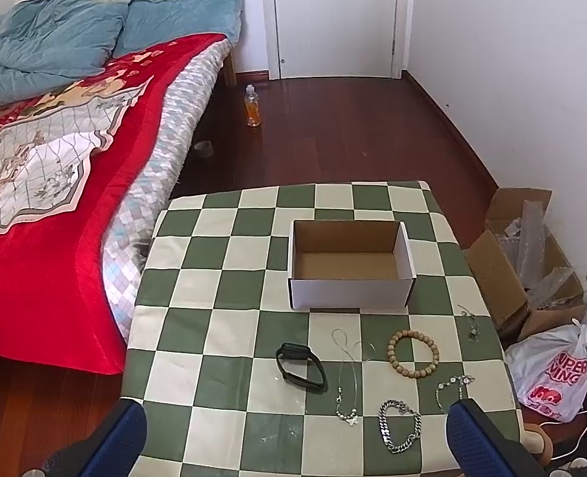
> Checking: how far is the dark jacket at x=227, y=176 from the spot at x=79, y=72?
I don't see a dark jacket.
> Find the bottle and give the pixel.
x=253, y=106
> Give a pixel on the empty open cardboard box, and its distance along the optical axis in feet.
x=349, y=266, 2.0 ft
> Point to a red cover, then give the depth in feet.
x=29, y=277, 1.9 ft
